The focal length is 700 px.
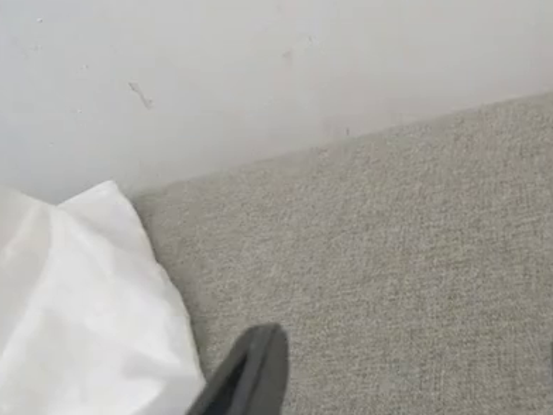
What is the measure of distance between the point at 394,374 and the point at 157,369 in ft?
0.26

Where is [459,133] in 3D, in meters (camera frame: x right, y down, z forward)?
(0.081, -0.033, 0.308)

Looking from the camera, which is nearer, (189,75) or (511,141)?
(511,141)

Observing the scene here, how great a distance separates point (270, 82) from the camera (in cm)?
45.8

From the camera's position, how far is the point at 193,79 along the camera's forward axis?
47.0 cm

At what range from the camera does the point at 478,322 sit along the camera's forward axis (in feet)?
0.67

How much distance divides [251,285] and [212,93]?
0.769 ft

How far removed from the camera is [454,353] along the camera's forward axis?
0.20 meters

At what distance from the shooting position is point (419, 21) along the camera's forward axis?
407 mm

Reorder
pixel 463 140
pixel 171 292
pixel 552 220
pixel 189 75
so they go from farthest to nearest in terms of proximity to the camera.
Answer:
pixel 189 75, pixel 463 140, pixel 171 292, pixel 552 220

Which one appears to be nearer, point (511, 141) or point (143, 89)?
point (511, 141)

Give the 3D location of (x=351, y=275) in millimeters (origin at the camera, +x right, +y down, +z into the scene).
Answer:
(26, 24, 246)

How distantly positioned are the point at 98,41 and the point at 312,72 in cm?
13.2

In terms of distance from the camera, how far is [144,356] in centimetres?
24.3

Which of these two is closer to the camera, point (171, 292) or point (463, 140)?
point (171, 292)

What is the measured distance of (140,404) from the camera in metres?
0.22

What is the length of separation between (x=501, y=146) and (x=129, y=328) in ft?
0.52

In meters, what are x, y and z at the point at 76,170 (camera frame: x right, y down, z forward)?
(-0.141, -0.026, 0.550)

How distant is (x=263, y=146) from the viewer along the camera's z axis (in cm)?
49.5

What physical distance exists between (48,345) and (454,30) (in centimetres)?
27.4

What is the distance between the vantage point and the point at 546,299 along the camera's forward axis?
0.651ft

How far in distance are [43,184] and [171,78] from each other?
0.15 m

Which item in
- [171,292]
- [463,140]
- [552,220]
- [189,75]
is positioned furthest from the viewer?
[189,75]
